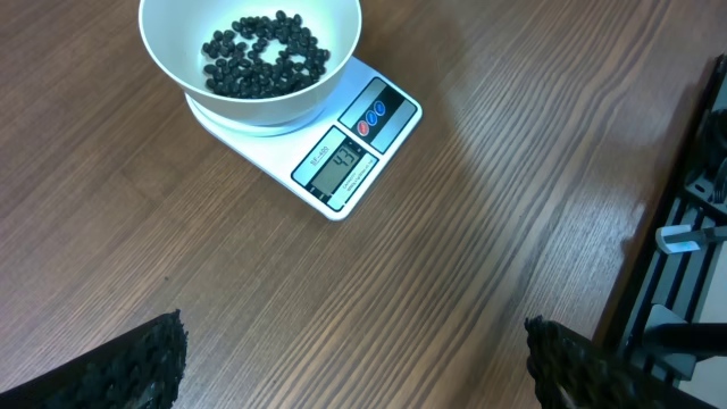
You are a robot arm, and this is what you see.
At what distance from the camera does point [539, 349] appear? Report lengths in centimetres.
9.5 cm
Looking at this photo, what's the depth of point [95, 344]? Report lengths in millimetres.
288 mm
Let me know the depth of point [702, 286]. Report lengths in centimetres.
35.0 cm
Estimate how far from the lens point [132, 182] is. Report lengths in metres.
0.332 m
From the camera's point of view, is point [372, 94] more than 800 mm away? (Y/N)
N
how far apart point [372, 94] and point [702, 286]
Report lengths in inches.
14.5 in
